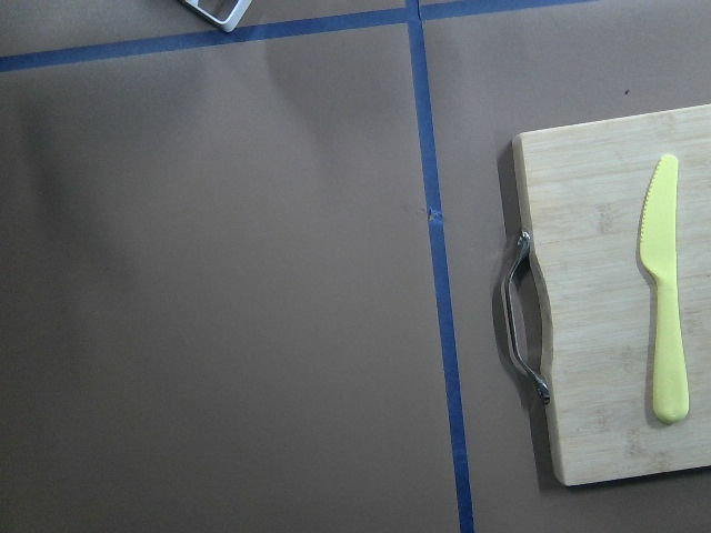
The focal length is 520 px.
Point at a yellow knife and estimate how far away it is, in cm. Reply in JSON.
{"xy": [658, 228], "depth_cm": 33.4}
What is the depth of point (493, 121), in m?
0.348
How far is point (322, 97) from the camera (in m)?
0.348
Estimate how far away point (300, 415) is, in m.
0.357
